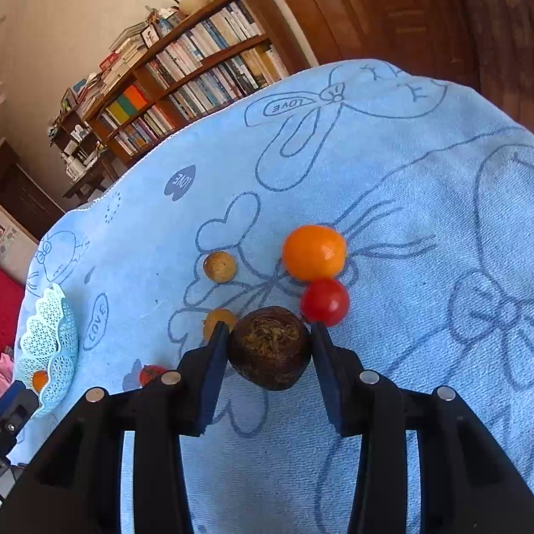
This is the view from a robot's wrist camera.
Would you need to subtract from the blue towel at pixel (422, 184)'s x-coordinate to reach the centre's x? yes
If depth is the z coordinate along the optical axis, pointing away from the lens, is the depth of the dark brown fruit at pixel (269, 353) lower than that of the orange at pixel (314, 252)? yes
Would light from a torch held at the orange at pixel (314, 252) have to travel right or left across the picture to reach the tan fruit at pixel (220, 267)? left
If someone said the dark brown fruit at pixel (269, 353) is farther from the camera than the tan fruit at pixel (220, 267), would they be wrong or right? wrong
